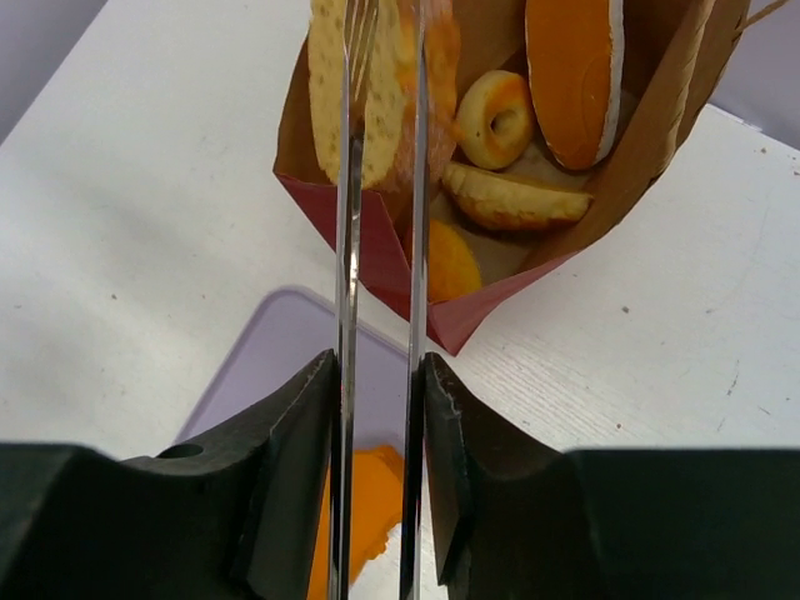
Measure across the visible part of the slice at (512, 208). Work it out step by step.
Real size ≈ 4.6 cm
Opposite edges: (508, 230), (519, 177)
Size in pixels = √((519 - 508)² + (230 - 177)²) = 54 px
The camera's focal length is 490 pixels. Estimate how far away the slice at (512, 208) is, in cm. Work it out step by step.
Depth = focal length × real size / size in pixels = 490 × 4.6 / 54 = 41.7 cm
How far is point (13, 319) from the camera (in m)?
0.547
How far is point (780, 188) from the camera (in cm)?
45.5
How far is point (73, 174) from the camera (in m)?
0.568
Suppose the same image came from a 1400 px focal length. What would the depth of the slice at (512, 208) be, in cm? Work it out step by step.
Depth = focal length × real size / size in pixels = 1400 × 4.6 / 54 = 119.3 cm
